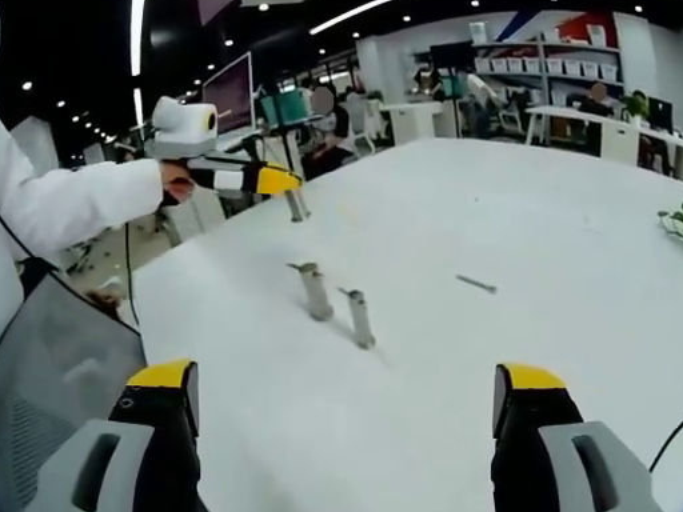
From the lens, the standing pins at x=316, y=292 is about 286 mm away.
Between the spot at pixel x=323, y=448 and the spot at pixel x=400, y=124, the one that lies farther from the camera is the spot at pixel x=400, y=124.
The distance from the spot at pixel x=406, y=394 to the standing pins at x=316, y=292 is 134 mm.
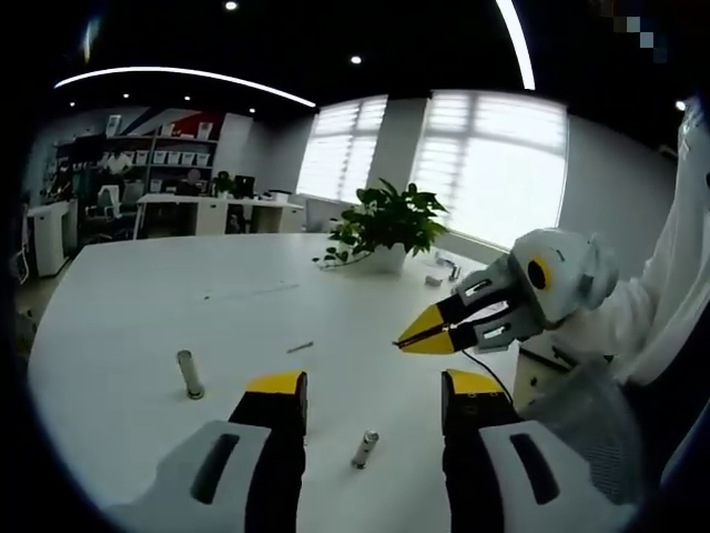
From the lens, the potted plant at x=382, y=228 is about 858 mm away.
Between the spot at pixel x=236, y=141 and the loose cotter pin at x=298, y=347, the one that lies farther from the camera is the spot at pixel x=236, y=141.
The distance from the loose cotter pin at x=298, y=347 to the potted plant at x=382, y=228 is 590 mm.
